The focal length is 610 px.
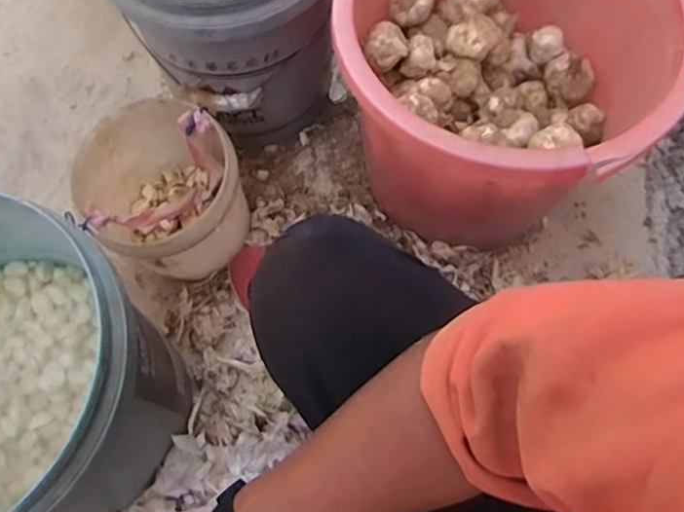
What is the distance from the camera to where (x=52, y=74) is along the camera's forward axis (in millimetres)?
1011

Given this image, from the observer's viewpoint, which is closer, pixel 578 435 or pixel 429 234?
pixel 578 435

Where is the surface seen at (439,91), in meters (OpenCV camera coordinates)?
(0.109, -0.185, 0.694)

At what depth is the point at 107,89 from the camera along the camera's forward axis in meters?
1.001

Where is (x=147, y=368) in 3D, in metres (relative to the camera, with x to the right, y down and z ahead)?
(-0.193, 0.112, 0.599)

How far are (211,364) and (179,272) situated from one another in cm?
13.6

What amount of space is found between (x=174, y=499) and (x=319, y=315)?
450 mm

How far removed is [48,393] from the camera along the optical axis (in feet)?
2.028

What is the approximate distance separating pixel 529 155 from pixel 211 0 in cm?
36.1

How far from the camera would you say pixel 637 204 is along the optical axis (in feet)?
3.035

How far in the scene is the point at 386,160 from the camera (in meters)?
0.737

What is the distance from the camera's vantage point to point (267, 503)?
0.351 metres

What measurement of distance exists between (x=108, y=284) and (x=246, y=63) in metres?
0.354

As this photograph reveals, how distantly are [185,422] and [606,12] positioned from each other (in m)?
0.714

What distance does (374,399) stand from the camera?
345 mm

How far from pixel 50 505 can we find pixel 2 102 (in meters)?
0.772

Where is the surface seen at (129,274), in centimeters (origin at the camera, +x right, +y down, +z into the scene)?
(-31.1, 2.8, 87.6)

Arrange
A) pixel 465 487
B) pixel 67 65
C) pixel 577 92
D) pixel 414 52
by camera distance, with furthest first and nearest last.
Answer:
pixel 67 65 → pixel 577 92 → pixel 414 52 → pixel 465 487

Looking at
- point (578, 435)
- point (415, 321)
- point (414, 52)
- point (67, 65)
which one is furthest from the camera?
point (67, 65)

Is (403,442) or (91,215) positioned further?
(91,215)

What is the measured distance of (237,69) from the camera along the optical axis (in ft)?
2.445

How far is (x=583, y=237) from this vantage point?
90.5 centimetres

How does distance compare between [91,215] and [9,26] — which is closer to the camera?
[91,215]
